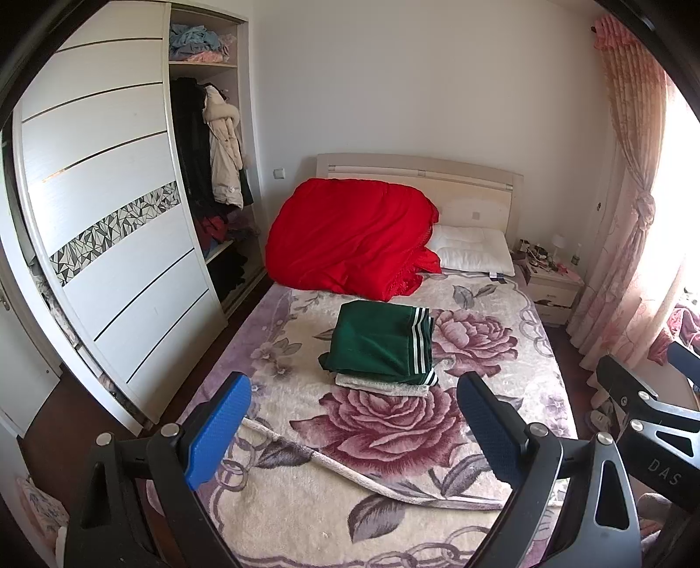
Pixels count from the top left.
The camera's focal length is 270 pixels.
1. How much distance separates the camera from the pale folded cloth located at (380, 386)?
3.3 ft
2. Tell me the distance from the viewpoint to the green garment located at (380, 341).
3.2 ft
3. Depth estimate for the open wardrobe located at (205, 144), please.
5.4 ft
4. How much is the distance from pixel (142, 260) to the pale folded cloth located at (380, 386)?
4.8 ft
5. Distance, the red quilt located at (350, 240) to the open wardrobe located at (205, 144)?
4.8 ft
